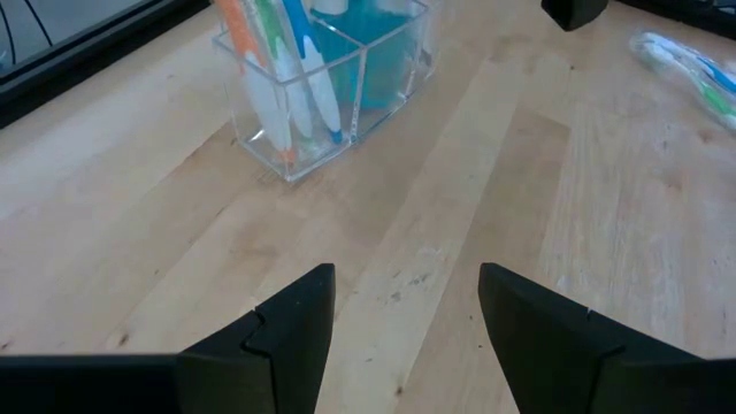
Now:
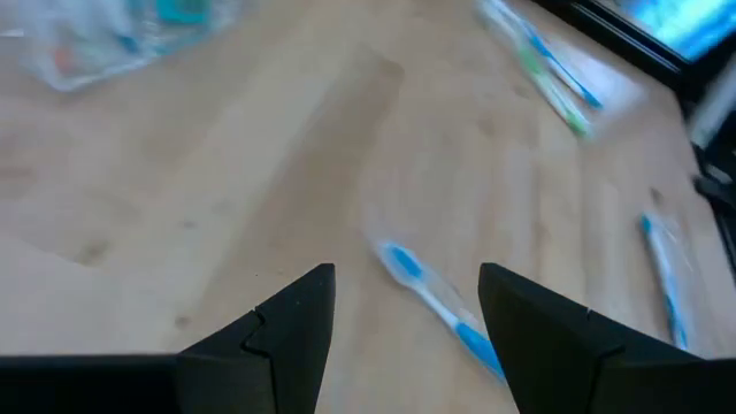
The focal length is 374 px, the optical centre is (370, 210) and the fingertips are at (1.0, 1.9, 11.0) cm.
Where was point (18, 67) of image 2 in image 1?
[260, 164]
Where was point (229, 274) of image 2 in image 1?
[435, 345]
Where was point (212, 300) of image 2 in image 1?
[422, 371]
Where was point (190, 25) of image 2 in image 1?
[379, 111]
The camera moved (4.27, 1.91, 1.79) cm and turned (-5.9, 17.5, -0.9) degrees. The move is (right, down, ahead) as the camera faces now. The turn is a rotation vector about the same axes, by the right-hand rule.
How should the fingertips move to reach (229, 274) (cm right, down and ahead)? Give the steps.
Match in image 1: (435, 345)
Lens distortion: small
Without the rotation = (435, 345) rotated by (5.9, -17.5, 0.9) degrees = (318, 302)
Disparity in x = 318 − 229 = 89 px
Pixels from centre = 318 − 370 = -52 px
Depth = (focal length × move right − pixels from centre × move ahead) ÷ disparity = (374 × 4.27 − (-52) × 1.79) ÷ 89 = (1596.98 − (-93.08)) ÷ 89 = 1690.06 ÷ 89 = 19.0 cm
Right of the camera = (x − centre x) × depth ÷ focal length = (229 − 370) × 19.0 ÷ 374 = -7.2 cm
Down from the camera = (y − centre y) × depth ÷ focal length = (274 − 210) × 19.0 ÷ 374 = 3.3 cm
From the fingertips = (right, down, depth) − fingertips = (-7.2, 3.3, 19.0) − (1.0, 1.9, 11.0) = (-8.2, 1.4, 8.0) cm
Between the fingers? no
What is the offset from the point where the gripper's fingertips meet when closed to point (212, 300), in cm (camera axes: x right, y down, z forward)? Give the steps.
Match in image 1: (422, 371)
Lens distortion: small
Without the rotation = (422, 371) rotated by (5.9, -17.5, 0.9) degrees = (305, 328)
Disparity in x = 305 − 212 = 93 px
Pixels from centre = 305 − 370 = -65 px
Depth = (focal length × move right − pixels from centre × move ahead) ÷ disparity = (374 × 4.27 − (-65) × 1.79) ÷ 93 = (1596.98 − (-116.35)) ÷ 93 = 1713.33 ÷ 93 = 18.4 cm
Right of the camera = (x − centre x) × depth ÷ focal length = (212 − 370) × 18.4 ÷ 374 = -7.8 cm
Down from the camera = (y − centre y) × depth ÷ focal length = (300 − 210) × 18.4 ÷ 374 = 4.4 cm
From the fingertips = (right, down, depth) − fingertips = (-7.8, 4.4, 18.4) − (1.0, 1.9, 11.0) = (-8.8, 2.5, 7.4) cm
Between the fingers? no
